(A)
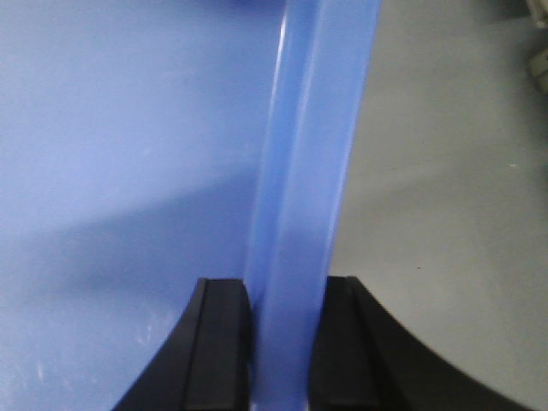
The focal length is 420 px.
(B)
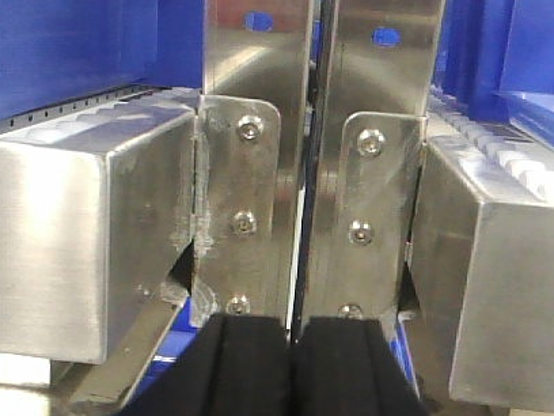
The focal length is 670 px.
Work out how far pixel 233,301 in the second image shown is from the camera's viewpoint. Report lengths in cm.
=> 34.3 centimetres
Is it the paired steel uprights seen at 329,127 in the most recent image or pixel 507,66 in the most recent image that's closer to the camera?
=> The paired steel uprights seen at 329,127 in the most recent image
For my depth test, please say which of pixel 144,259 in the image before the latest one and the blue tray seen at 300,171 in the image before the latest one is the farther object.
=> Pixel 144,259 in the image before the latest one
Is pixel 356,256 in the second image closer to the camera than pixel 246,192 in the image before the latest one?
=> No
